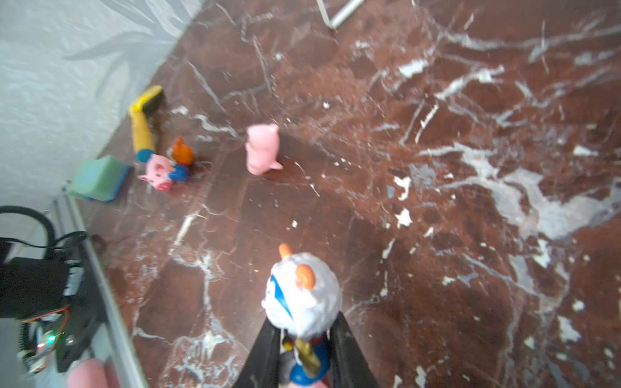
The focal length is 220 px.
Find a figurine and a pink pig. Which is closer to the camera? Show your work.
Figurine: pixel (302, 301), depth ≈ 7.3 cm
Pink pig: pixel (262, 146), depth ≈ 18.9 cm
Comparison: 7.3 < 18.9
Answer: figurine
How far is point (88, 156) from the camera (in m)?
0.507
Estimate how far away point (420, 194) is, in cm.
14.7
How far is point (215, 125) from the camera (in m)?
0.297
